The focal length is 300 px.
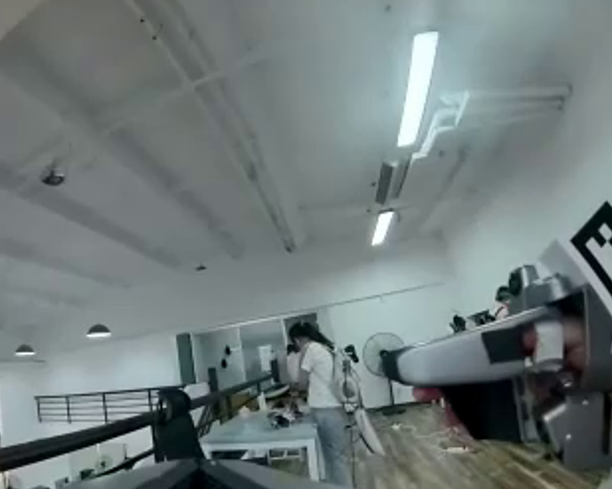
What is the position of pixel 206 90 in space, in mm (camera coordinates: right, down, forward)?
(-742, -1333, 2405)

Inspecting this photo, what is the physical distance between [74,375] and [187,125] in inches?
261.01

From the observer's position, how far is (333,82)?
9.449ft

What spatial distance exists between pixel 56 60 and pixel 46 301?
5697 millimetres

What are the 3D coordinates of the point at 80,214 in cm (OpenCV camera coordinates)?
(-312.5, -59.9, 354.1)

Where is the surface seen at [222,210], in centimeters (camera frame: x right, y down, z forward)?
(-130.8, -57.9, 481.3)

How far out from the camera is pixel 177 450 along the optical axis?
1.156 metres

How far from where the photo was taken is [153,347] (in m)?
6.006

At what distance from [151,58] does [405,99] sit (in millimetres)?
2045

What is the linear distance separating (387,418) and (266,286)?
139.76 inches

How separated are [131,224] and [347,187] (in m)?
3.447

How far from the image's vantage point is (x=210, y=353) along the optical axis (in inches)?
271.34

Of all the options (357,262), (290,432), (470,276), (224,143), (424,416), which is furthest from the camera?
(357,262)

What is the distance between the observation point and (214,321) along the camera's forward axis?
624.6cm

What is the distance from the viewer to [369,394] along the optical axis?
18.249 ft

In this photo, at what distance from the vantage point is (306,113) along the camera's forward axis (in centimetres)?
318.8

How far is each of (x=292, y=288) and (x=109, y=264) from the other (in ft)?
12.844

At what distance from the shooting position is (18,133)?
2156 millimetres

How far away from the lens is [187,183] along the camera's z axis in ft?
12.830

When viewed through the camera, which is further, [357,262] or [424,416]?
[357,262]

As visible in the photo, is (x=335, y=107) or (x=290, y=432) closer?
(x=290, y=432)

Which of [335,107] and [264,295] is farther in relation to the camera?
[264,295]

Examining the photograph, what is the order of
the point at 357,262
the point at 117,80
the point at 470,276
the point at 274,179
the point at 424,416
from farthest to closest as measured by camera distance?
the point at 357,262 > the point at 470,276 > the point at 424,416 > the point at 274,179 > the point at 117,80
